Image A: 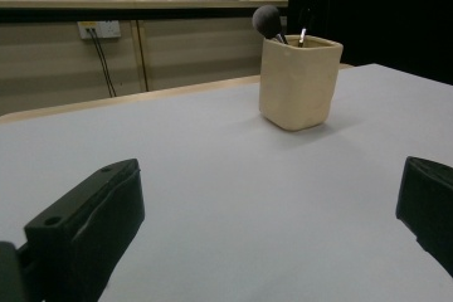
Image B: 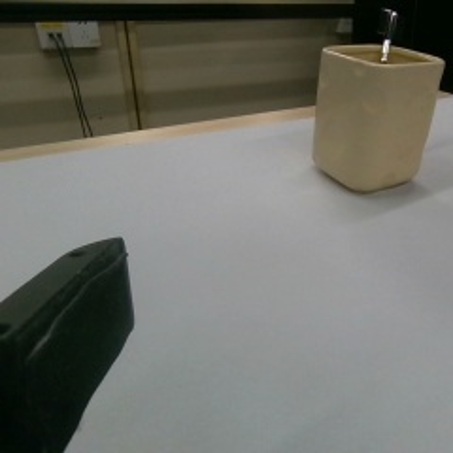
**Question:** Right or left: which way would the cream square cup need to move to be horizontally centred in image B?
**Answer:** Left

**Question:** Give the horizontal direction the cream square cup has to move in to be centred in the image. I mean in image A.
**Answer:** Left

